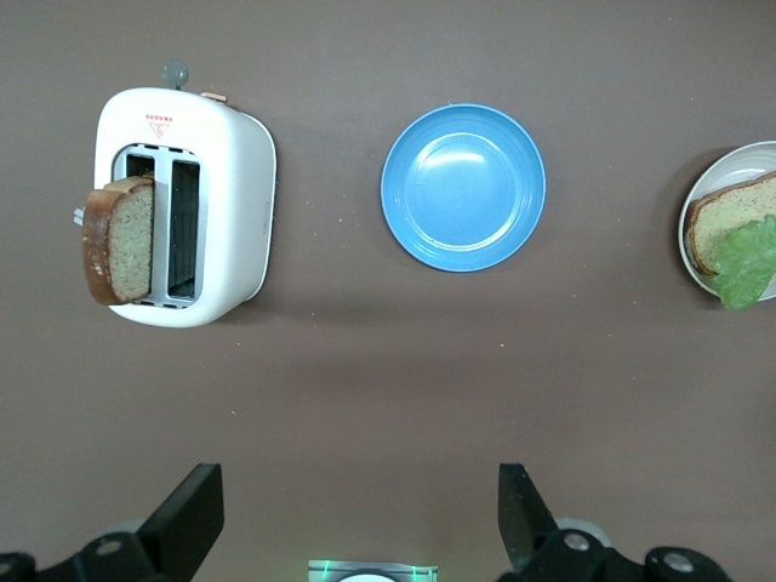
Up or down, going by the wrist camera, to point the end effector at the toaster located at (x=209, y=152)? up
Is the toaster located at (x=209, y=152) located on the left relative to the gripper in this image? Yes.
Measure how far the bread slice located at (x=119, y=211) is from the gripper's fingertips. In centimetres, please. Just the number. 32.7
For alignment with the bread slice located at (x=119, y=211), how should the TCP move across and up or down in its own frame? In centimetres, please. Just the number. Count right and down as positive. [-21.1, -11.2]
